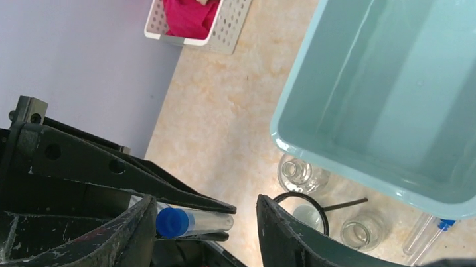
Determine how far the end effector tips are from the teal bin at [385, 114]. Give it in inches. Tell me briefly. Approximately 14.1in.
Quick sanity check: is the blue cap at [172, 220] closer than 0.3in to the end effector tips? nope
